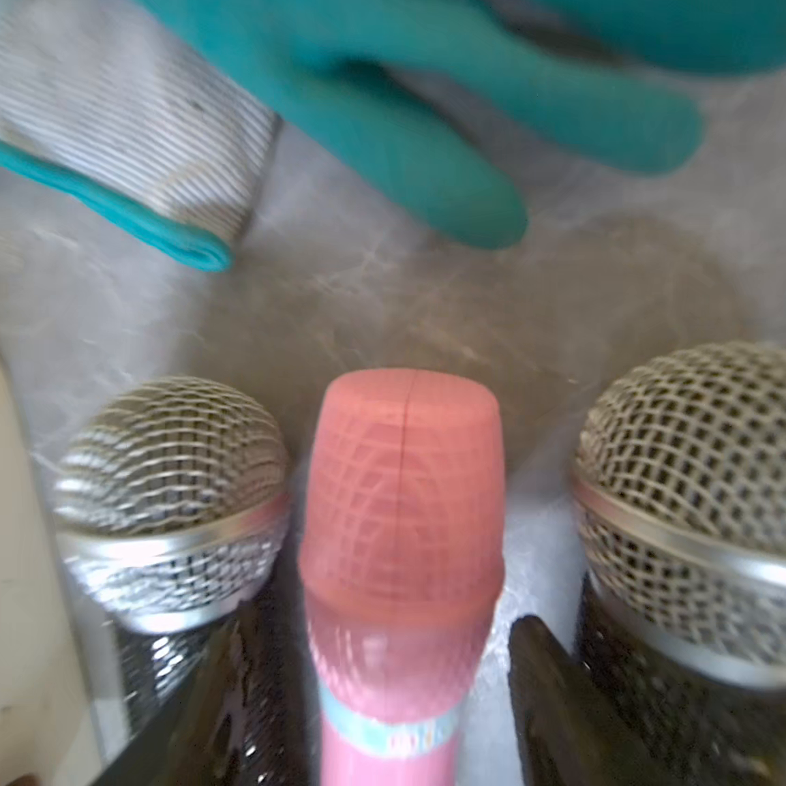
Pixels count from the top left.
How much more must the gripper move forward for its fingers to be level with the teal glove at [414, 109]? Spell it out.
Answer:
five centimetres
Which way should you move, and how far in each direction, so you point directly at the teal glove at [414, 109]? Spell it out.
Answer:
right: one centimetre / up: nine centimetres
